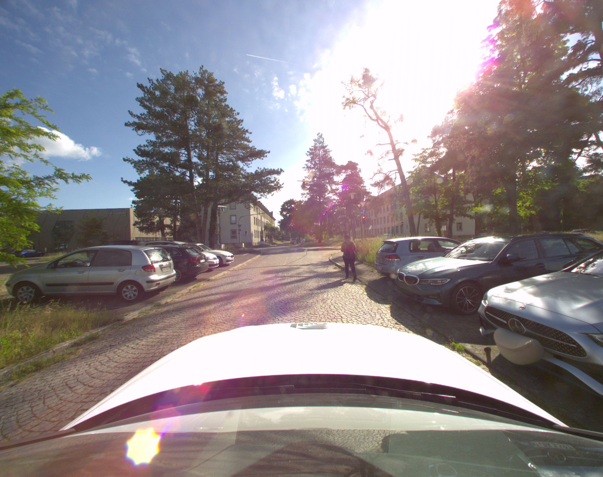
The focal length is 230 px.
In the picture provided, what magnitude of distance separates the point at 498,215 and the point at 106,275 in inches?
1086

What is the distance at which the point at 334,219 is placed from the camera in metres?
46.6

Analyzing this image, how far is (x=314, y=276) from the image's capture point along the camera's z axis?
9.31 m

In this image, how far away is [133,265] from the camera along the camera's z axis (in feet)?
20.0

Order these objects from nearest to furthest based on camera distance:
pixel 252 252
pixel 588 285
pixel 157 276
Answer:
1. pixel 588 285
2. pixel 157 276
3. pixel 252 252

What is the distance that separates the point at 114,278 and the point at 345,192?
43802 millimetres

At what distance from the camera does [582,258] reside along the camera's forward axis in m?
3.33

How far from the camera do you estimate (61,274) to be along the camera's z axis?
5.86 meters

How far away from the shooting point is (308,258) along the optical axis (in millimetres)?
18190

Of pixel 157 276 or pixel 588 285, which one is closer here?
pixel 588 285

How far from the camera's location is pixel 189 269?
8.68 m

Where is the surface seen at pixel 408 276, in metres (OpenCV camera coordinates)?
(2.28, 0.87, 5.01)

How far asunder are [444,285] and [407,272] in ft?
2.80

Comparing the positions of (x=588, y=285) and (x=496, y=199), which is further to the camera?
(x=496, y=199)

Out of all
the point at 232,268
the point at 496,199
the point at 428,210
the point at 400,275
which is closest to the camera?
the point at 400,275

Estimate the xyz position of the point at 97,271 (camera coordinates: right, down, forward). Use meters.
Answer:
(-5.50, 0.89, 5.95)

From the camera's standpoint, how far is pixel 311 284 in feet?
24.8

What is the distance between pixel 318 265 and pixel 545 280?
1058cm

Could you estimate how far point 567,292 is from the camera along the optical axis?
252 cm

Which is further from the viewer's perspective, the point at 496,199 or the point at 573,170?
the point at 496,199

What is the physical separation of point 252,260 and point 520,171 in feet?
83.2

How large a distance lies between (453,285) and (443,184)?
29439 mm

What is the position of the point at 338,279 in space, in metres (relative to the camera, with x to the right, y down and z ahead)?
(1.25, 1.58, 8.59)
